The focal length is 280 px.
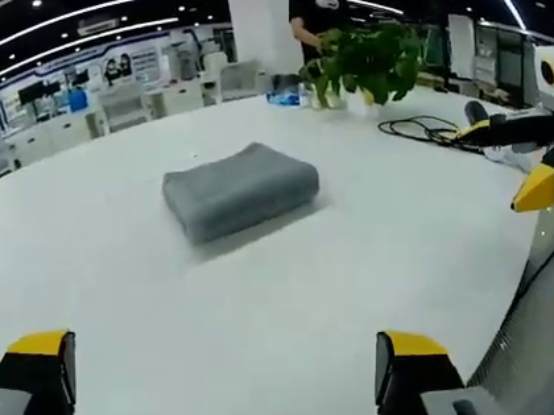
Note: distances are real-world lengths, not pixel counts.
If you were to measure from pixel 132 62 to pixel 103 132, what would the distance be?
12.980ft

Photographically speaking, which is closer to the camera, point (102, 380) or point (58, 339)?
point (58, 339)

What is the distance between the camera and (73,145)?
2.081m

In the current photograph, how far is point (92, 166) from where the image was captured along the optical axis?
0.617m

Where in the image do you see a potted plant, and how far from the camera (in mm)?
[362,59], 672 mm

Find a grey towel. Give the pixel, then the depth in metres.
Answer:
(240, 190), 0.340 metres

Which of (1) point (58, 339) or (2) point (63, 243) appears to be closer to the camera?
(1) point (58, 339)

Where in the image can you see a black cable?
(425, 128)

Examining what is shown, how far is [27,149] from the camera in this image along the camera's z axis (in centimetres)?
180.7

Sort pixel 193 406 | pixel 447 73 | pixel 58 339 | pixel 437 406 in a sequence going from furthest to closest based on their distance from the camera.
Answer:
pixel 447 73, pixel 193 406, pixel 58 339, pixel 437 406

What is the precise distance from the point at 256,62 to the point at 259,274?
9.722 feet

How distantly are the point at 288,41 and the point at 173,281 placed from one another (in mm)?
3087

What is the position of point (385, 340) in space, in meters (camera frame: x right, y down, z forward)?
(0.047, 0.055, 0.101)

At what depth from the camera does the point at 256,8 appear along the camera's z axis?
291.5 cm

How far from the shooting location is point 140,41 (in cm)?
487.0

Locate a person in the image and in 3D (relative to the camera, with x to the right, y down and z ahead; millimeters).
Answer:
(313,12), at (276, -1235, 1462)

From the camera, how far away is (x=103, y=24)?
14.313 feet

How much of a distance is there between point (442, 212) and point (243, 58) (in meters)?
3.834

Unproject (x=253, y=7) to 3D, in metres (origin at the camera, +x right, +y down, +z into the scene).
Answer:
(-0.203, -2.585, 2.935)

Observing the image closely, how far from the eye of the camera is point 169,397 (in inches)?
6.26

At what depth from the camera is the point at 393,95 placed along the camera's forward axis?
2.526ft

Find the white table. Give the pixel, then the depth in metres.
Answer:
(219, 324), 0.221 metres
